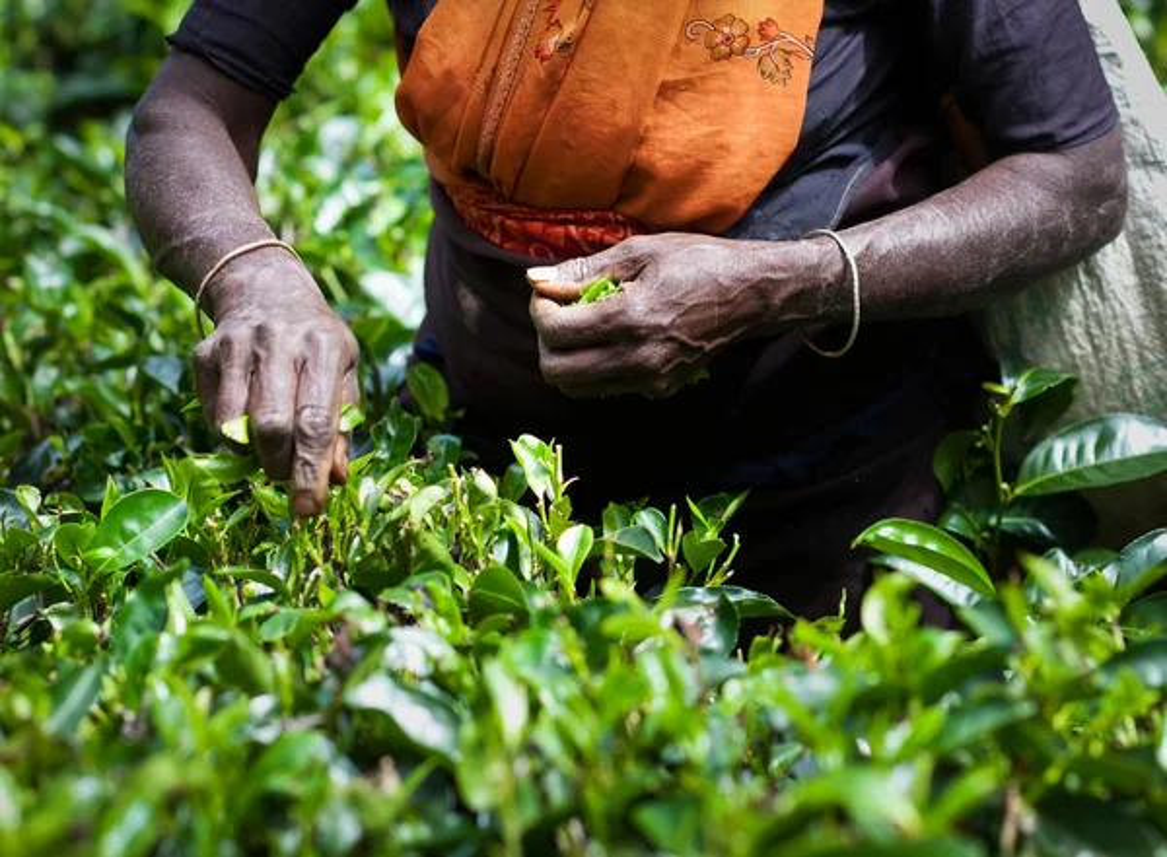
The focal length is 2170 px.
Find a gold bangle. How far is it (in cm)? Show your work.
Pixel: (854, 288)
Edge pixels: (841, 238), (841, 356)
Apparent size = 356 - 238 = 118 px
Real size ≈ 6.6 cm
Depth = focal length · real size / apparent size = 2170 · 6.6 / 118 = 121.4 cm
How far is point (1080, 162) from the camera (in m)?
1.256
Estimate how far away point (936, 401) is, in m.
1.403
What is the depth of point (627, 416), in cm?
135.7
